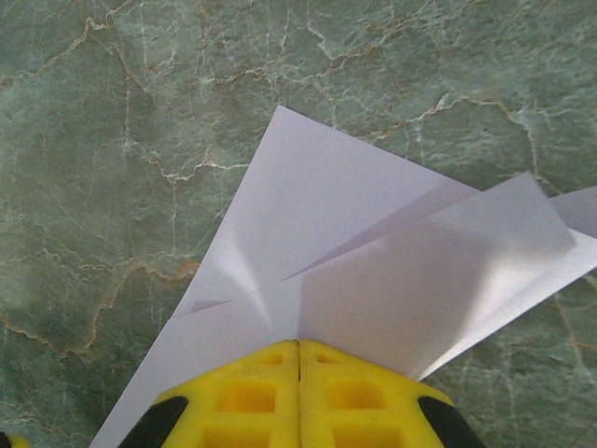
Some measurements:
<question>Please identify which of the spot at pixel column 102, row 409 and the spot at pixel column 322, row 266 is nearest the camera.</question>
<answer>The spot at pixel column 322, row 266</answer>
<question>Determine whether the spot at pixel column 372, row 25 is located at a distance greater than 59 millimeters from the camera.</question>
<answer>Yes</answer>
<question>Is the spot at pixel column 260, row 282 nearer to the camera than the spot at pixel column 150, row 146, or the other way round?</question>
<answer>The spot at pixel column 260, row 282</answer>
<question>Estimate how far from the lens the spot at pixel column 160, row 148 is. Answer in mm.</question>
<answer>120 millimeters</answer>
